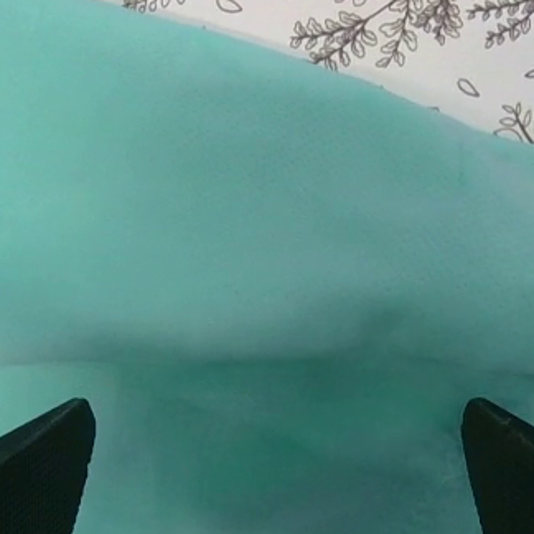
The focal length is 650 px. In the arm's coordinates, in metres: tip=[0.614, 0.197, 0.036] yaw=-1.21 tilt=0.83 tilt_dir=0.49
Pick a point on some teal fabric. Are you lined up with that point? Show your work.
Teal fabric: at (35, 196)
Spot straight below the gripper: (282, 405)
Gap right in the image: about -0.061 m
Gap up in the image: about 0.051 m
Image right, in the arm's axes = (cos(yaw), sin(yaw)) = (cos(-1.21), sin(-1.21)) = (0.353, -0.936)
Image up, in the arm's axes = (-sin(yaw), cos(yaw)) = (0.936, 0.353)
Move = gap right * image right + gap up * image up = -0.061 * (0.353, -0.936) + 0.051 * (0.936, 0.353) = (0.026, 0.075) m
Goal = tip + move = (0.614, 0.197) + (0.026, 0.075) = (0.640, 0.272) m
Distance to move = sqrt(0.026^2 + 0.075^2) = 0.079 m
Lined up (within 0.02 m)? 0.079 >= 0.02, so no
